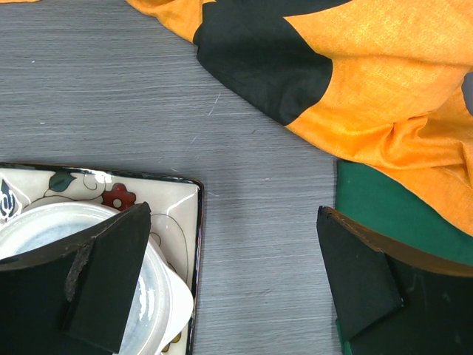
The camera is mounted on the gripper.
Operator: Is the right half of the image free of the part of the square flowered plate located at (30,186)?
Robot: yes
Operator: Taking min over x of the image's centre point and the green cloth located at (372,199), which would be picked, the centre or the object?
Robot: the centre
